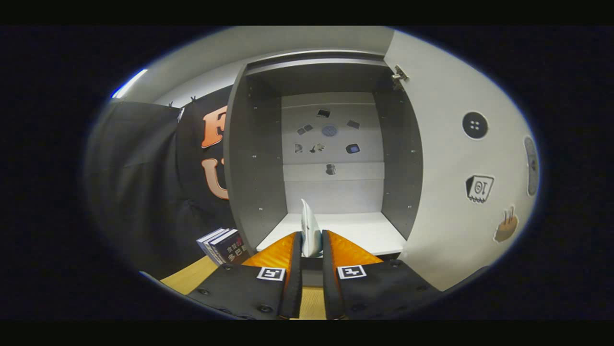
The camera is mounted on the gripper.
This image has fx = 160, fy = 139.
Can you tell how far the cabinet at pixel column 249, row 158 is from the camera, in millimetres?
about 367 mm
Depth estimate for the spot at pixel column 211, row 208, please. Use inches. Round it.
about 36 in
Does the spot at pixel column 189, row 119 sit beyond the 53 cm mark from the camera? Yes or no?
yes
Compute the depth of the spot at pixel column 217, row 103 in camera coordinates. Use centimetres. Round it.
about 84 cm
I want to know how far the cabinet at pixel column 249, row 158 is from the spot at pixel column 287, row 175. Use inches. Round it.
about 9 in
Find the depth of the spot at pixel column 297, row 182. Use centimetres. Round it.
about 58 cm
